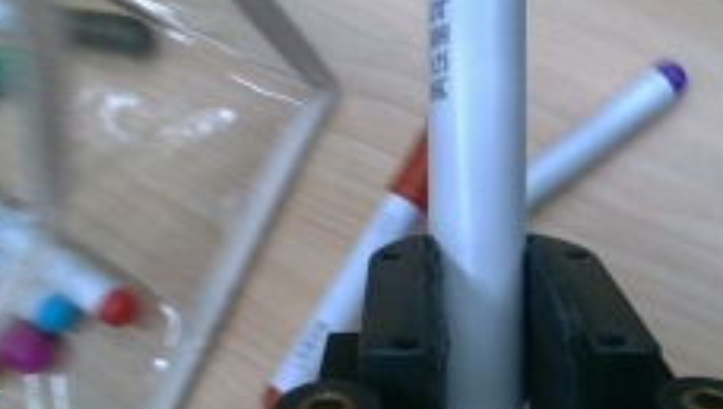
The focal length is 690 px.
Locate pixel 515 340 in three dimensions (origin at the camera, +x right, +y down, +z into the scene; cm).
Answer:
(2.3, 2.1, 10.1)

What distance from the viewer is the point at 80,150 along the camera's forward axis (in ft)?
0.961

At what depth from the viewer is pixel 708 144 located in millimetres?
251

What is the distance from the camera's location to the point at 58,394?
26.5cm

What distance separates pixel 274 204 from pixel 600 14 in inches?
5.90

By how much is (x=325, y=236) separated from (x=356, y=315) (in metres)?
0.037

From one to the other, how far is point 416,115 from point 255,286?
0.091m

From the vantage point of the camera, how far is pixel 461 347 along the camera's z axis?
0.101m

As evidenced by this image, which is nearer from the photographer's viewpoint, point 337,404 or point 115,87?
point 337,404

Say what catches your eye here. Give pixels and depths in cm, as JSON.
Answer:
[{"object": "orange marker", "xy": [477, 134], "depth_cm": 10.3}]

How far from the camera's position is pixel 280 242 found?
0.879ft

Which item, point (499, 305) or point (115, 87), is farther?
point (115, 87)

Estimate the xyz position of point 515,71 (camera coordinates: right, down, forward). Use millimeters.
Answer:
(24, -21, 107)

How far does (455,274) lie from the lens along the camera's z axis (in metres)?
0.103

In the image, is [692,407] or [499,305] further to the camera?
[499,305]

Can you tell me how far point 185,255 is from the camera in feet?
0.893

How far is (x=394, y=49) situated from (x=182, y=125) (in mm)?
91

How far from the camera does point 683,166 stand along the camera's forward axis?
0.250 metres
